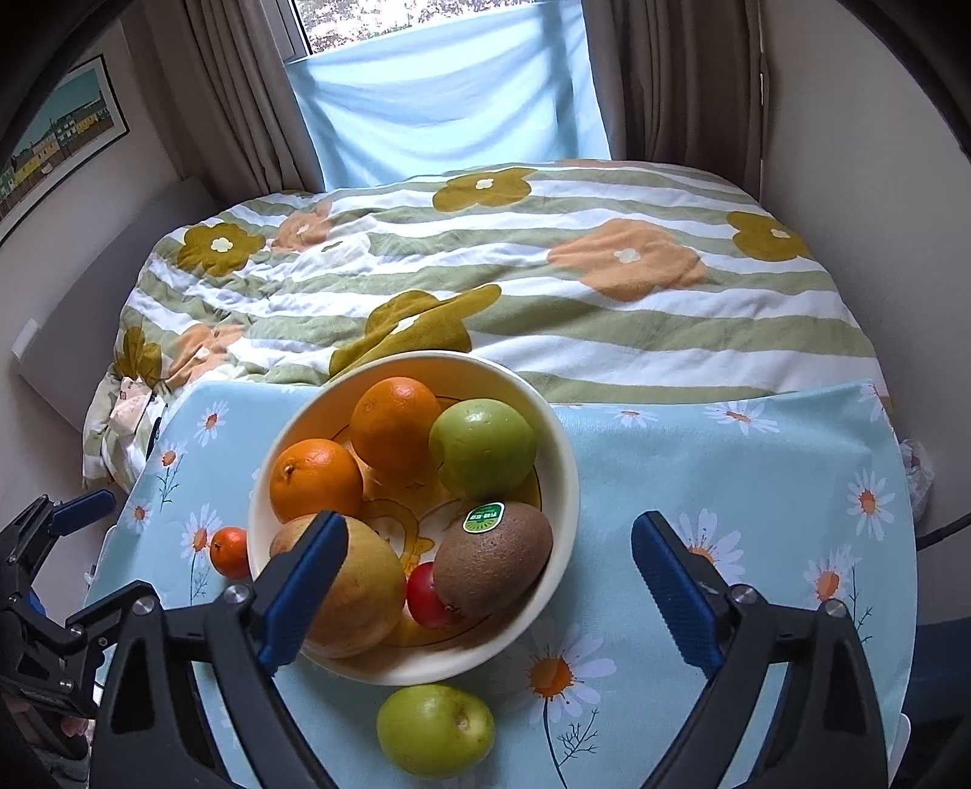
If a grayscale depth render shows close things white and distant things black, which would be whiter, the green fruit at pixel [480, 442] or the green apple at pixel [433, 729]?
The green apple

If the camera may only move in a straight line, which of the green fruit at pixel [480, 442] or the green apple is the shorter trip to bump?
The green apple

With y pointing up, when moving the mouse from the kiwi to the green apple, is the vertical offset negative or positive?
Negative

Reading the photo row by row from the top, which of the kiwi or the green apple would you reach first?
The kiwi

